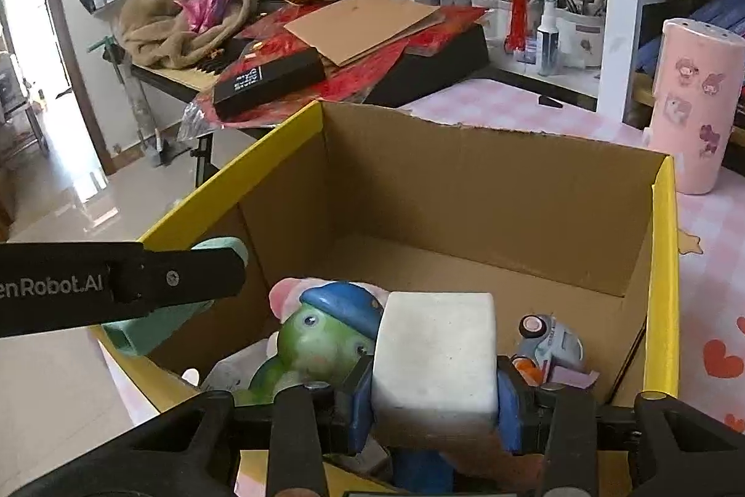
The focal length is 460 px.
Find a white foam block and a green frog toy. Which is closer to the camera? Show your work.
White foam block: pixel (435, 393), depth ~ 11.6 cm
Green frog toy: pixel (332, 330), depth ~ 17.6 cm
Compare the depths: 11.6 < 17.6
Answer: white foam block
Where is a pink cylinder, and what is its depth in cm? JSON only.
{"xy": [702, 60], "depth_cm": 33.9}
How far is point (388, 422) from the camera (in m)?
0.117
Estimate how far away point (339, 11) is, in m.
0.736
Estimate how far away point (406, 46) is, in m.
0.613
